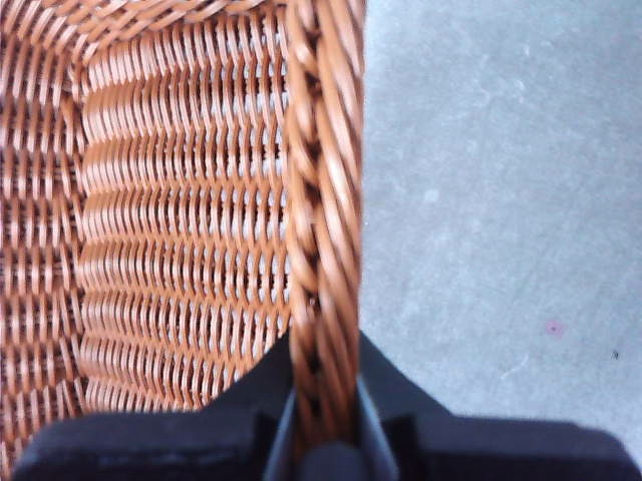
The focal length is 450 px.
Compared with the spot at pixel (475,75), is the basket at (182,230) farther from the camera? no
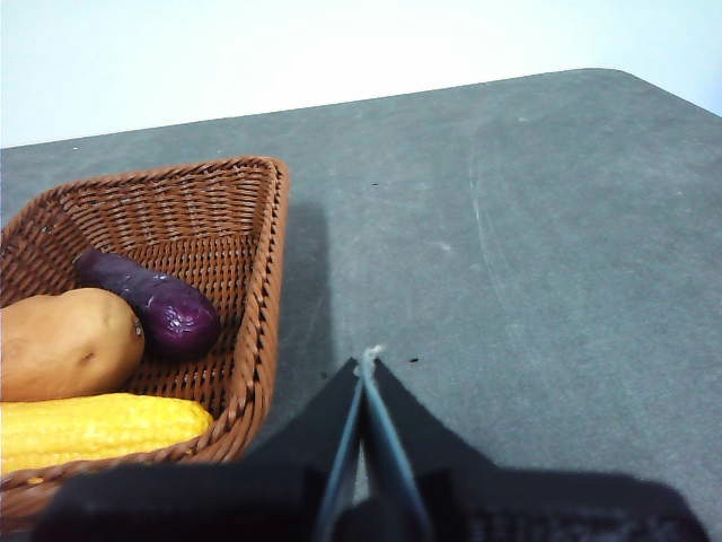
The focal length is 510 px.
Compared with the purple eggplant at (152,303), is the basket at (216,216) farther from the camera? yes
